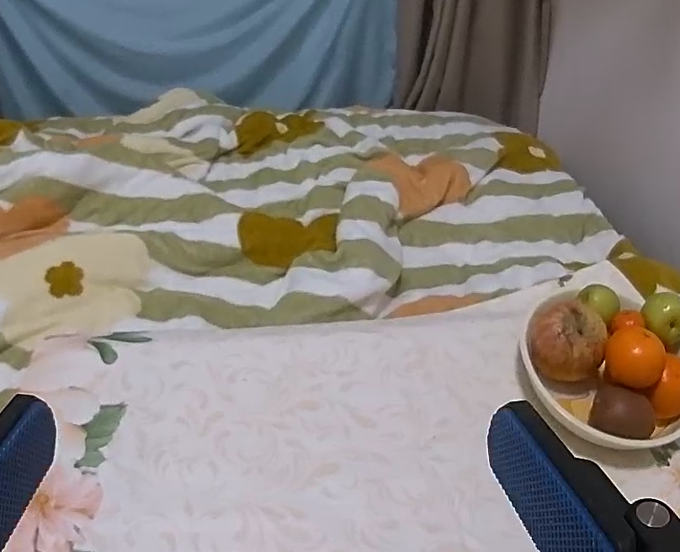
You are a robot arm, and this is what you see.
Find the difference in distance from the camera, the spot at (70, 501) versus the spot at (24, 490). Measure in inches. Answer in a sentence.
The spot at (70, 501) sits deeper in the scene than the spot at (24, 490), by 10 inches.
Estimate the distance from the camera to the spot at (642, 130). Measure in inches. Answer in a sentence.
In this image, the depth of the spot at (642, 130) is roughly 41 inches.
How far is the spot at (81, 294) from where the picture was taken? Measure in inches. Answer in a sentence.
The spot at (81, 294) sits 29 inches from the camera.
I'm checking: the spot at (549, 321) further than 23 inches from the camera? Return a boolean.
False
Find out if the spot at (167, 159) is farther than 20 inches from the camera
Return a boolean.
True
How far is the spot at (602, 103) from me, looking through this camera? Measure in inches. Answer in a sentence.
The spot at (602, 103) is at a depth of 46 inches.
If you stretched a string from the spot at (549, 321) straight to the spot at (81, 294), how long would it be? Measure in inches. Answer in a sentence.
As the crow flies, the spot at (549, 321) to the spot at (81, 294) is 26 inches.
